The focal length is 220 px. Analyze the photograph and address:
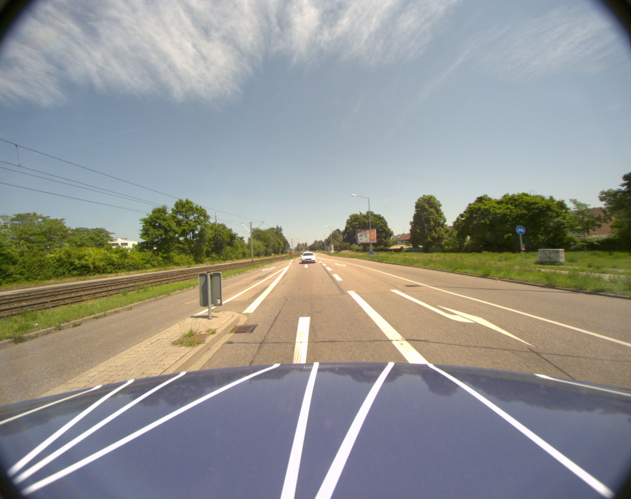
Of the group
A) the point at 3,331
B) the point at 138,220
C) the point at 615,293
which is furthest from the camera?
the point at 138,220

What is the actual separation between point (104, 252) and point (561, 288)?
35.0 metres

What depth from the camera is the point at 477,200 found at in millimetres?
43586

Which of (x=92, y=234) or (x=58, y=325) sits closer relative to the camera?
(x=58, y=325)

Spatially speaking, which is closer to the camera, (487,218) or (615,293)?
(615,293)

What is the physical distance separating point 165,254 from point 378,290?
33392 mm

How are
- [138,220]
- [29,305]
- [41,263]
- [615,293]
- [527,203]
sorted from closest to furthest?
[615,293], [29,305], [41,263], [138,220], [527,203]

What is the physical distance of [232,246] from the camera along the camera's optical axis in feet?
181

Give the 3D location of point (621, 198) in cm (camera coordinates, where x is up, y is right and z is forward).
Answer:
(593, 3393, 2469)

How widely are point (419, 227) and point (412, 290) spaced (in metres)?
52.9

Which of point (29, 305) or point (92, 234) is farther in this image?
point (92, 234)

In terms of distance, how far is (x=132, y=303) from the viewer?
7966 mm

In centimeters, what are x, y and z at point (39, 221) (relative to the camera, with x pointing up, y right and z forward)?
(837, -7691, 6155)

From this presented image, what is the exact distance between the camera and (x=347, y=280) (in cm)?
1197

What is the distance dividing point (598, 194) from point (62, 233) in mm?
103442

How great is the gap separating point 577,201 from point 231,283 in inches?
1662

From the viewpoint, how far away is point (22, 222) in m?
61.7

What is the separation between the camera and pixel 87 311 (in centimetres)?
719

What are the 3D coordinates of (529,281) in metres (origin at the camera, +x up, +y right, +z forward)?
(-1.24, 8.92, 9.31)

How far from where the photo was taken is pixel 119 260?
24.9 metres

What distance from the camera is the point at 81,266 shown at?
20.8 m

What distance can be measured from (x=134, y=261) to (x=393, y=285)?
3038 centimetres

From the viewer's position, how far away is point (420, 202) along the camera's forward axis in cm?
5636
